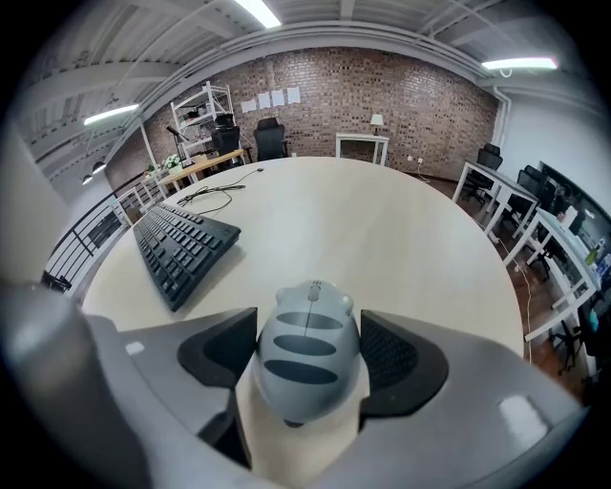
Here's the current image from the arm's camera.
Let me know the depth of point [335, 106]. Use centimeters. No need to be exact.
approx. 187 centimeters

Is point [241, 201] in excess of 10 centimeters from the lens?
yes

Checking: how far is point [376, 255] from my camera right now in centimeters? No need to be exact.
approx. 16 centimeters

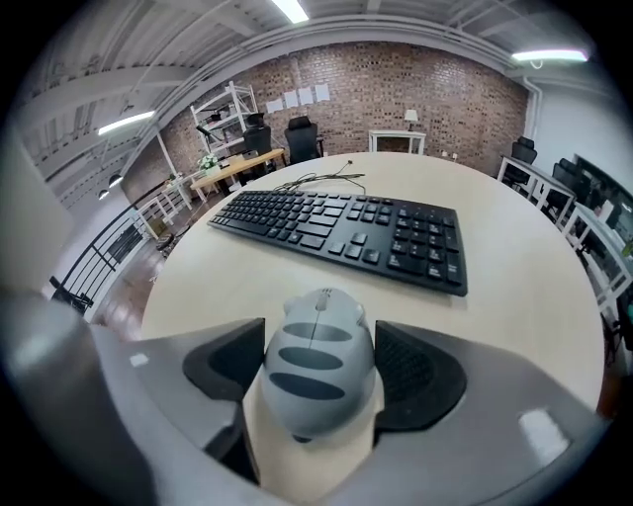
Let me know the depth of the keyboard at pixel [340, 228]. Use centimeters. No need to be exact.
approx. 18 centimeters

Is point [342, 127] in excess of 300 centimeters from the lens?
no

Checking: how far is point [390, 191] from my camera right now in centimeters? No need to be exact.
approx. 27 centimeters

